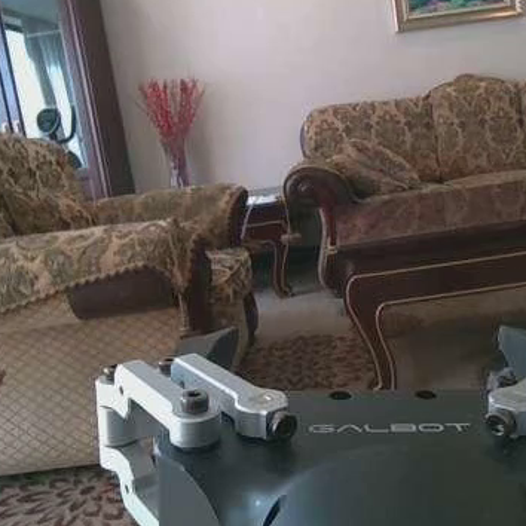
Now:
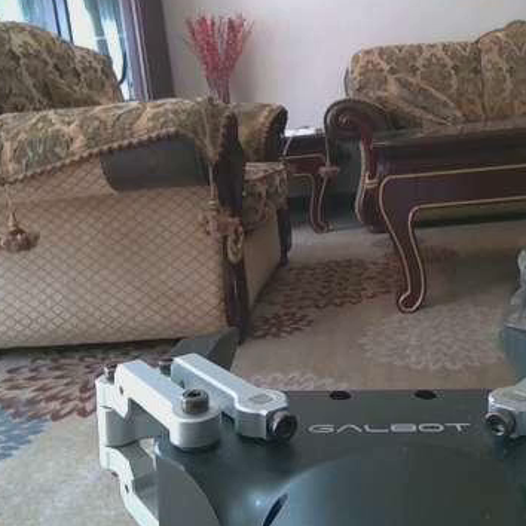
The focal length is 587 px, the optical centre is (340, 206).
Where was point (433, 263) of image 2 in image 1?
[399, 339]
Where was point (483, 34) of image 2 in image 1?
[433, 89]
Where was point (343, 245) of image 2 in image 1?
[309, 315]
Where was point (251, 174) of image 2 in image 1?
[218, 277]
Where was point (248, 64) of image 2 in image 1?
[203, 124]
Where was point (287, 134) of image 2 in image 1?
[247, 203]
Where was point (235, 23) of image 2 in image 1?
[188, 85]
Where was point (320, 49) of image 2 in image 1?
[274, 107]
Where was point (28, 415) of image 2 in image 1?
out of view
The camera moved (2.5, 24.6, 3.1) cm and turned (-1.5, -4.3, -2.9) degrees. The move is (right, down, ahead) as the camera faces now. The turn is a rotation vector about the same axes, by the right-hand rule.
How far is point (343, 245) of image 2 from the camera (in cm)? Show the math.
Match in image 1: (309, 315)
Lens distortion: small
With the camera's turn undone = (309, 315) rotated by (1.5, 4.3, 2.9) degrees = (348, 298)
Disparity in y = 298 - 245 = 53 px
Pixels from centre = 298 - 206 = 92 px
Depth = (focal length · move down - pixels from centre · move ahead) / disparity = (587 · 24.6 - 92 · 3.1) / 53 = (14440.2 - 285.2) / 53 = 14155 / 53 = 267.1 cm
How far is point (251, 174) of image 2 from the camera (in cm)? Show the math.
Match in image 1: (218, 277)
Lens distortion: small
With the camera's turn undone = (218, 277) rotated by (1.5, 4.3, 2.9) degrees = (261, 256)
Disparity in y = 256 - 174 = 82 px
Pixels from centre = 256 - 206 = 50 px
Depth = (focal length · move down - pixels from centre · move ahead) / disparity = (587 · 24.6 - 50 · 3.1) / 82 = (14440.2 - 155) / 82 = 14285.2 / 82 = 174.2 cm
